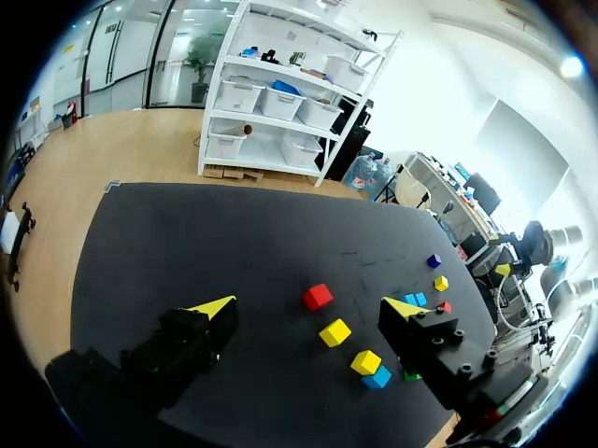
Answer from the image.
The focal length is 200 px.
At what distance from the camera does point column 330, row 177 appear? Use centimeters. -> Along the camera's viewing axis, point column 330, row 177 is 205.3 centimeters out.
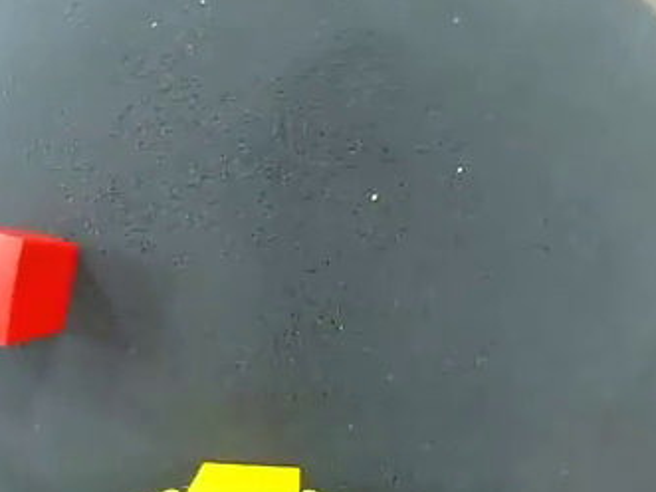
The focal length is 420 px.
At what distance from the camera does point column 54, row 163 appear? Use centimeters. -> Along the camera's viewing axis, point column 54, row 163 is 11.7 centimeters out.
